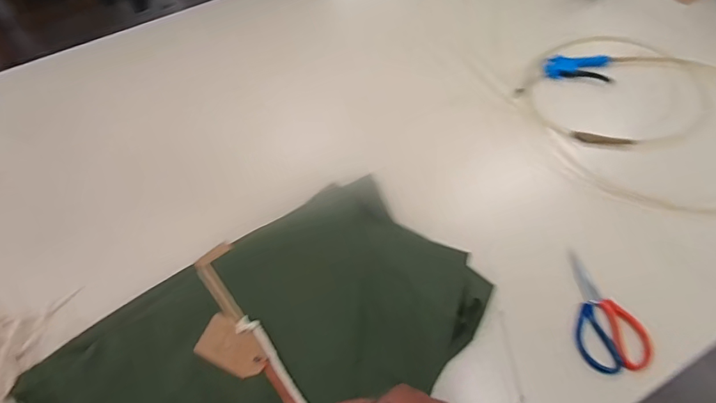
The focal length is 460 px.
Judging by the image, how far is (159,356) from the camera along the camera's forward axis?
627mm

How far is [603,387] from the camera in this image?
0.649 meters

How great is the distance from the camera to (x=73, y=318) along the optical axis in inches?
28.01

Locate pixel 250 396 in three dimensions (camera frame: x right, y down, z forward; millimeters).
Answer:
(-141, 256, 603)

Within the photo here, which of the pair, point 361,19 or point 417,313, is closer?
point 417,313

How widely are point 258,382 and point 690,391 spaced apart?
1.335 m

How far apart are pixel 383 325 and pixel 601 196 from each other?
451 mm

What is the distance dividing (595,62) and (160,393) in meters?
1.039

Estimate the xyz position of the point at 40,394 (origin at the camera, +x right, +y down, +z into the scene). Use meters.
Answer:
(-0.420, 0.255, 0.608)

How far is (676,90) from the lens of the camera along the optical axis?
95.3cm

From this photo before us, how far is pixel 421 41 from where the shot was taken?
103.0cm

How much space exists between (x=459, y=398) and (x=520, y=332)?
142mm

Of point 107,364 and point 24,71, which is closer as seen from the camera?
point 107,364

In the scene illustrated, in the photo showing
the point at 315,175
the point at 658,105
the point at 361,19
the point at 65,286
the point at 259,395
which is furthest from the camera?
the point at 361,19

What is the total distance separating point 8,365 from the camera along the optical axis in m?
0.667

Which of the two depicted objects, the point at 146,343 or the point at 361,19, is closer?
the point at 146,343

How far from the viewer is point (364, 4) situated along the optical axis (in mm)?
1365

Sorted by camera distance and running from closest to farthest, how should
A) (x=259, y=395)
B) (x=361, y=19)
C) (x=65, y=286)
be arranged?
1. (x=259, y=395)
2. (x=65, y=286)
3. (x=361, y=19)

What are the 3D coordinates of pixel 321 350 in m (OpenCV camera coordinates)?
(-0.050, 0.206, 0.634)

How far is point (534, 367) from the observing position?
66.8 cm

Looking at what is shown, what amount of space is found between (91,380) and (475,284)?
0.537 meters

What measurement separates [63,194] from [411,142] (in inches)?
24.07

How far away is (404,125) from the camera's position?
897 mm
